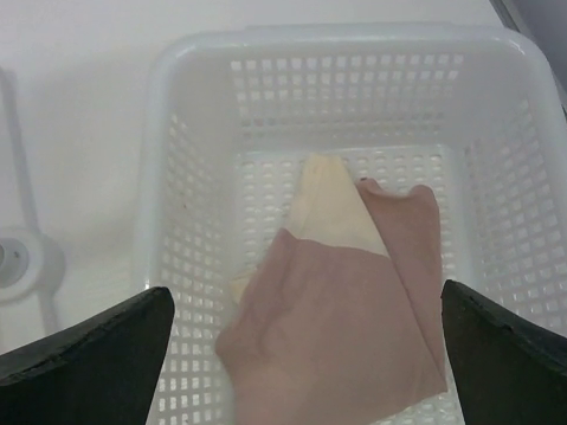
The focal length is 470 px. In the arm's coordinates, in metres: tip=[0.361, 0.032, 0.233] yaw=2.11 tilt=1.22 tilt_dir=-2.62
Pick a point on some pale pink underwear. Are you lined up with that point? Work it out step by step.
Pale pink underwear: pixel (330, 351)
Going straight down, the gripper lands at: (305, 354)
Gap right in the picture ≈ 0.018 m
Gap up in the picture ≈ 0.002 m
Picture right, in the arm's axes = (cos(yaw), sin(yaw)) = (cos(2.11), sin(2.11)) = (-0.513, 0.858)
Picture up, in the arm's axes = (-sin(yaw), cos(yaw)) = (-0.858, -0.513)
Move = gap right × picture right + gap up × picture up = 0.018 × (-0.513, 0.858) + 0.002 × (-0.858, -0.513) = (-0.011, 0.014) m
Target = tip + move = (0.361, 0.032) + (-0.011, 0.014) = (0.350, 0.046) m
Distance to move = √((-0.011)² + 0.014²) = 0.018 m
Lined up (within 0.02 m)? 0.018 < 0.02, so yes
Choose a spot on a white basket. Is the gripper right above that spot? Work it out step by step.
White basket: pixel (189, 126)
Going straight down, the gripper lands at: (305, 354)
Gap right in the picture ≈ -0.079 m
Gap up in the picture ≈ 0.145 m
Picture right, in the arm's axes = (cos(yaw), sin(yaw)) = (cos(2.11), sin(2.11)) = (-0.513, 0.858)
Picture up, in the arm's axes = (-sin(yaw), cos(yaw)) = (-0.858, -0.513)
Move = gap right × picture right + gap up × picture up = -0.079 × (-0.513, 0.858) + 0.145 × (-0.858, -0.513) = (-0.084, -0.142) m
Target = tip + move = (0.361, 0.032) + (-0.084, -0.142) = (0.277, -0.110) m
Distance to move = √((-0.084)² + (-0.142)²) = 0.165 m
Lined up (within 0.02 m)? 0.165 ≥ 0.02, so no
